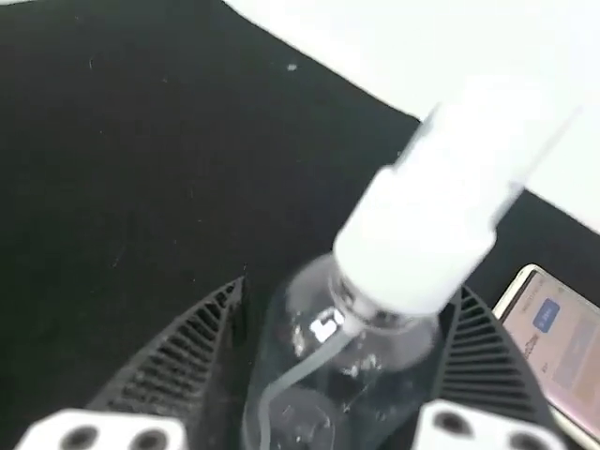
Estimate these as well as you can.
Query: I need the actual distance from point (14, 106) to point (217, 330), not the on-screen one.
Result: It comes to 21.1 centimetres.
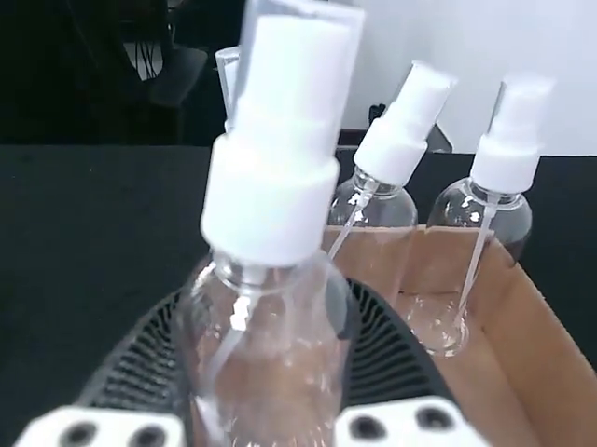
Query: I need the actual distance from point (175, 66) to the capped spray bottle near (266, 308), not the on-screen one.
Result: It comes to 72.2 centimetres.
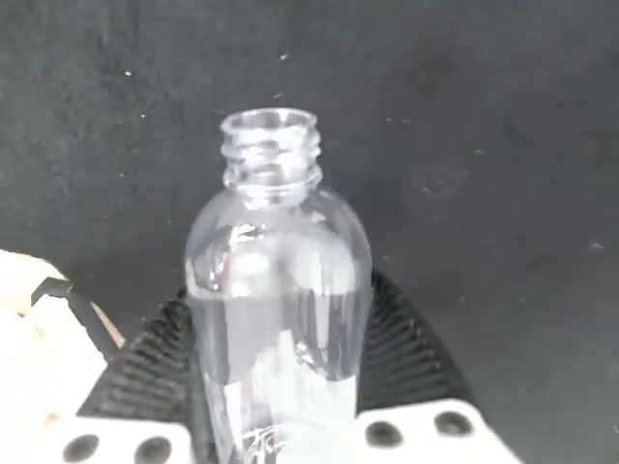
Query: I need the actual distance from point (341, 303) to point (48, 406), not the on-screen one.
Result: It comes to 16.2 centimetres.
